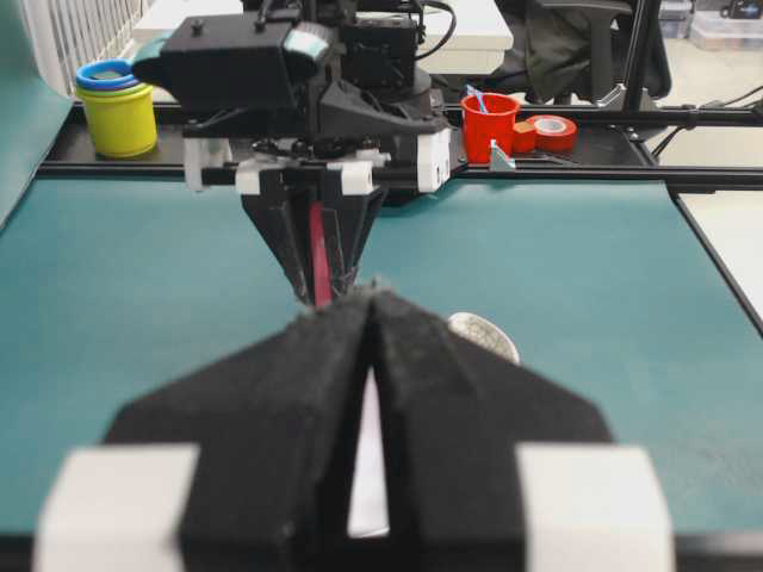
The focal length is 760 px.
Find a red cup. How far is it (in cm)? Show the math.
Pixel: (490, 125)
Opposite edges: (463, 129), (513, 129)
Size in the image = 513 - 463 = 50 px
True size: about 5.4 cm
Depth = focal length * true size / size in the image = 760 * 5.4 / 50 = 82.1 cm
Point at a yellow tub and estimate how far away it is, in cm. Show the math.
Pixel: (118, 113)
Opposite edges: (87, 123), (154, 120)
Size in the image = sqrt((154 - 87)^2 + (123 - 120)^2) = 67 px
True size: about 7.0 cm
Depth = focal length * true size / size in the image = 760 * 7.0 / 67 = 79.4 cm
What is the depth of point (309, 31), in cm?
31.9
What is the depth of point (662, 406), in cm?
52.3
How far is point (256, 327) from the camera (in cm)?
59.0
